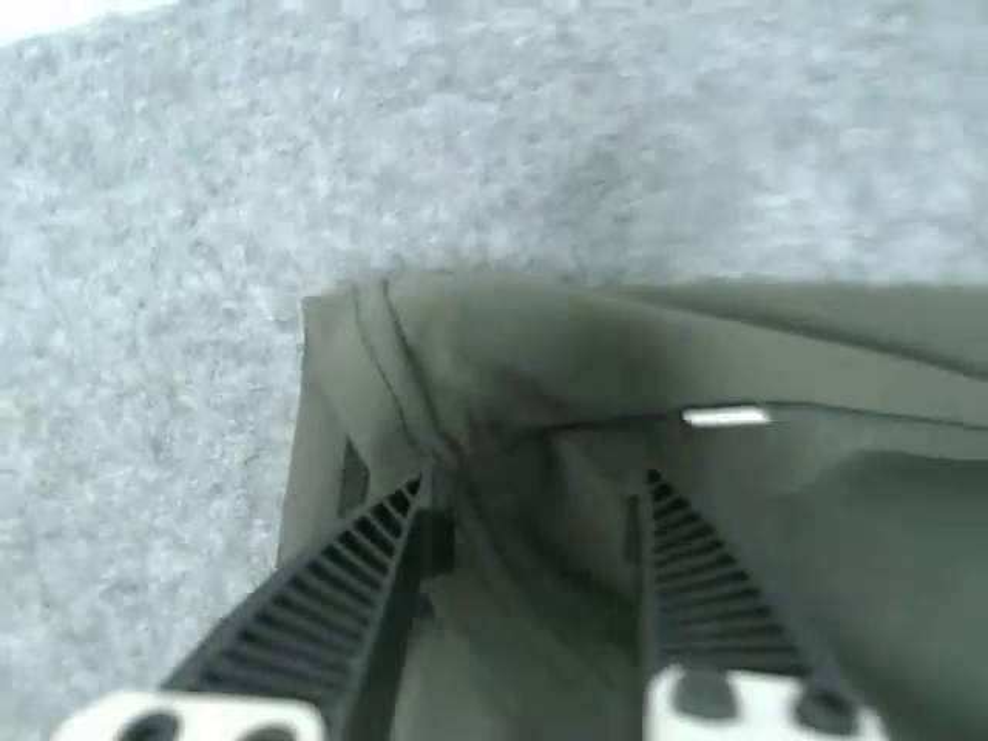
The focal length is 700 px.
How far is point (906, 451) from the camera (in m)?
0.147
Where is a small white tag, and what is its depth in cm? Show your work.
Location: (727, 416)
Opposite edges: (683, 419), (769, 415)
Size in the image = sqrt((769 - 683)^2 + (419 - 415)^2) = 86 px
True size: about 1.8 cm
Distance = focal length * true size / size in the image = 700 * 1.8 / 86 = 14.7 cm
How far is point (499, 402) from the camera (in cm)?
15.4
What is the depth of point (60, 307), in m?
0.174
